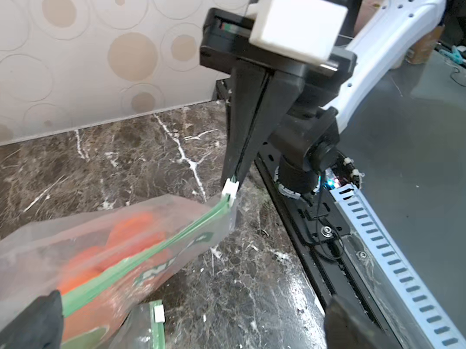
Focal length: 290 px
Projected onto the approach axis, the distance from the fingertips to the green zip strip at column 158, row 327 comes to 0.15 metres.
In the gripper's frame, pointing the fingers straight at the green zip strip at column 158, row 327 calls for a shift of 0.04 metres to the left and 0.25 metres down.
